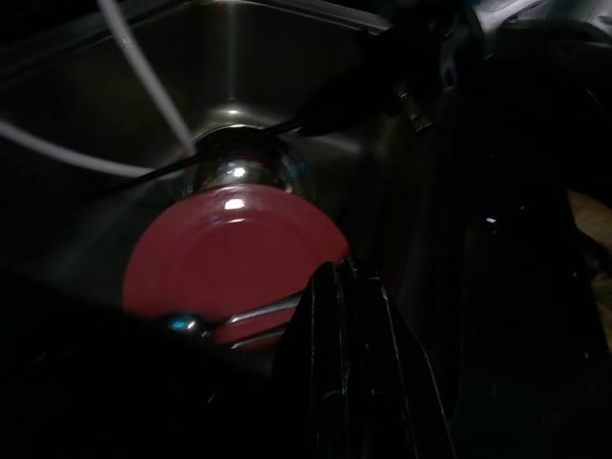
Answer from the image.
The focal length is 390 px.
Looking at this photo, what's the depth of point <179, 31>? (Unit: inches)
About 18.2 in.
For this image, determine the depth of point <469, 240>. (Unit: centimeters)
Its depth is about 21.5 cm.
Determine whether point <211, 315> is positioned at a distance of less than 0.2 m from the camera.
No.
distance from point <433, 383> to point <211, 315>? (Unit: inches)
Around 11.8 in.
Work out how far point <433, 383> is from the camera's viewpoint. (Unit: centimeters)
It's 6.2 cm away.
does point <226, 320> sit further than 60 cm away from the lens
No.
